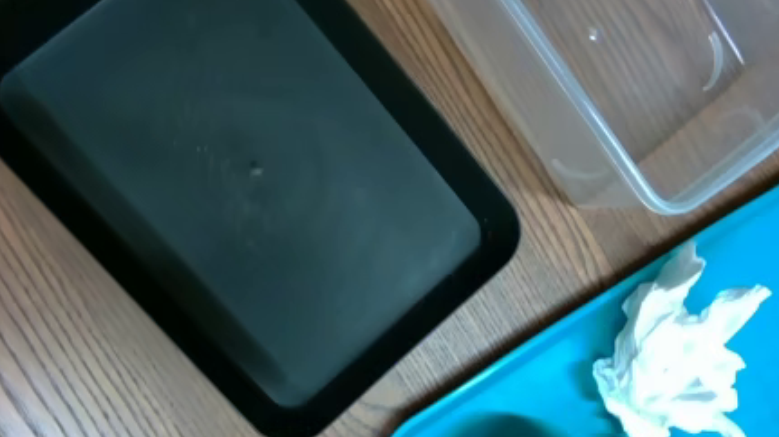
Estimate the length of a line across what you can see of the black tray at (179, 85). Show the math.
True size: about 20.5 cm
Edges: (102, 262), (363, 25)
Apparent size = sqrt((363 - 102)^2 + (262 - 25)^2) = 353 px
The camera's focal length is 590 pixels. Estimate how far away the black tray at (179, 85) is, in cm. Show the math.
Depth = focal length * true size / apparent size = 590 * 20.5 / 353 = 34.3 cm
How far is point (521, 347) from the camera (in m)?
0.364
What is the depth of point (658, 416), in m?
0.351
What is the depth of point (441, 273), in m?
0.364
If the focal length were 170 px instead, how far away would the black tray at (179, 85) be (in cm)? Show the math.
Depth = focal length * true size / apparent size = 170 * 20.5 / 353 = 9.9 cm
